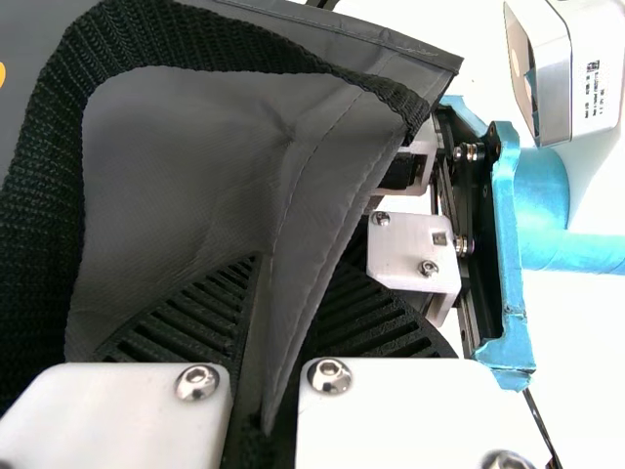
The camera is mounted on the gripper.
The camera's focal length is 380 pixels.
How much more remote from the camera is the spot at 607,320 than the spot at 491,24? Tell me briefly.
Approximately 11.6 cm.
From where this photo was taken, how far away is the spot at 568,355? Tell me briefly.
58.2 cm, roughly.
Estimate the distance between the camera and the spot at 543,407. Tell me briefly.
The camera is 51.4 cm from the spot at 543,407.
